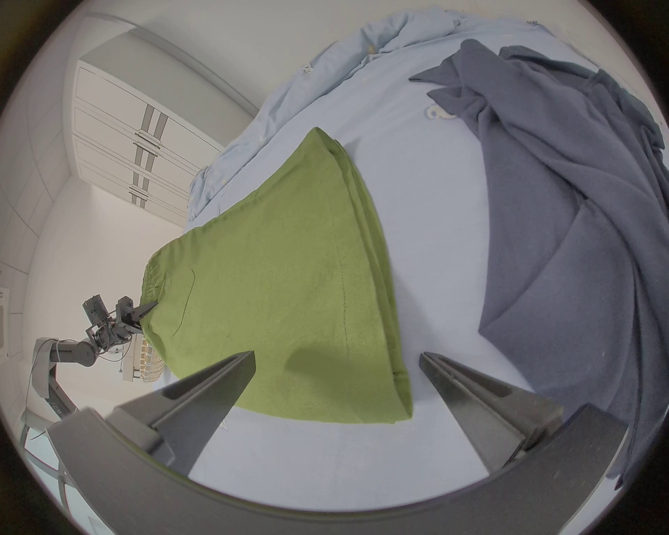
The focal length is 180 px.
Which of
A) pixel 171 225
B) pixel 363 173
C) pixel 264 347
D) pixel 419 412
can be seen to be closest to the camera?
pixel 419 412

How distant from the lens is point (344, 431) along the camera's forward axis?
0.092 metres

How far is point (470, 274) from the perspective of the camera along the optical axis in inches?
3.40

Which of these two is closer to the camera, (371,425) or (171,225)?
(371,425)

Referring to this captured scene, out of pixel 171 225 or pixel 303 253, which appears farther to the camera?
pixel 171 225

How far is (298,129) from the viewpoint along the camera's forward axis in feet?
1.050

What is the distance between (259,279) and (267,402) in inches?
4.16

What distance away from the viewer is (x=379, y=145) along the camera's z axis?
160mm

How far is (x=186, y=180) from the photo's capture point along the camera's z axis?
116.0 centimetres

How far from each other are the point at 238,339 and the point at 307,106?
53.0 cm

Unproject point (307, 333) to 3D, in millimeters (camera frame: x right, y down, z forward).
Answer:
(-17, 41, 110)

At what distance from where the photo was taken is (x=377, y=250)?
121 millimetres

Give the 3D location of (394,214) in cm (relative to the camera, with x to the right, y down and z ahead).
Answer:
(4.5, -3.9, 12.7)

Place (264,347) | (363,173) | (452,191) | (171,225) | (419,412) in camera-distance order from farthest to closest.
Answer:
(171,225) > (363,173) > (264,347) > (452,191) > (419,412)

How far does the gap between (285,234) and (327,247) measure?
0.056 m

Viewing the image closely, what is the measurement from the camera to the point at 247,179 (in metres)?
0.390

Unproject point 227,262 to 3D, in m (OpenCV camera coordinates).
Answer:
(-0.140, -0.007, 0.214)

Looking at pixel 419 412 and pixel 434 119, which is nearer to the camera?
pixel 419 412

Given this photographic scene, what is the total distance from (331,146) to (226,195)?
0.448m

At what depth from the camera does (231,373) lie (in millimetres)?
67

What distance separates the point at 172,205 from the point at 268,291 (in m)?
2.203

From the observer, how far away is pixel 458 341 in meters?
0.079

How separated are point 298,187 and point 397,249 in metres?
0.130
